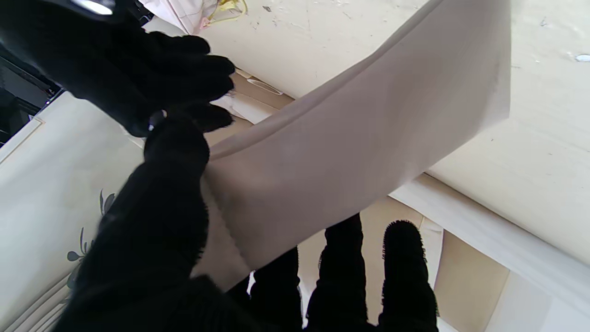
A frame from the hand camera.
[request] What's the depth of the surface at [239, 161] in this frame? No need to be exact. Don't use digits.
[reply] eleven centimetres
[request] which of the surface at [501, 188] and the surface at [330, 157] does the camera see from farther away
[reply] the surface at [501, 188]
[request] What's the straight distance from the surface at [501, 188] over to the surface at [330, 157]? No need to be exact. Don't use digits.
[reply] thirty-five centimetres
[request] How far do you reckon the surface at [422, 182] is from the surface at [229, 38]? No need to be exact. Don't use digits.
[reply] fifty-two centimetres
[request] Estimate depth: the surface at [422, 182]. No need to be exact. Don't use digits.
[reply] forty-three centimetres
[request] Where along the depth axis is the surface at [526, 121], counting from the camera? No need to be exact. Don't use digits.
[reply] twenty-three centimetres
[request] Please identify which of the surface at [229, 38] and the surface at [490, 246] is nearest the camera.
[reply] the surface at [490, 246]
